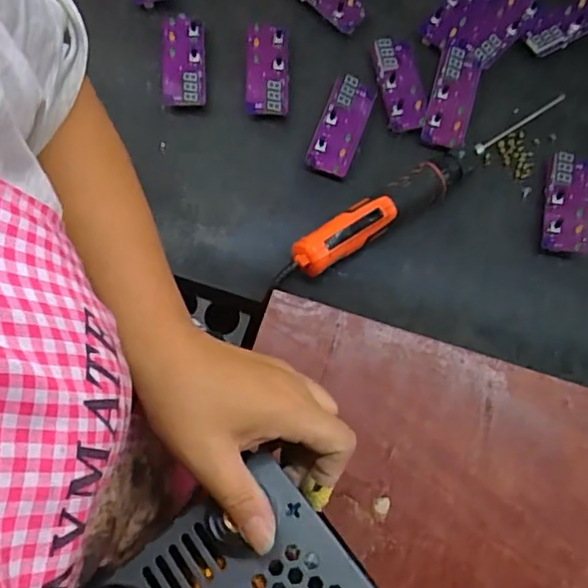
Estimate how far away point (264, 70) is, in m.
0.653
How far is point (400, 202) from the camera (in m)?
0.602
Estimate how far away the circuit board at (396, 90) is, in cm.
65.7
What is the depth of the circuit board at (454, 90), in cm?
65.3
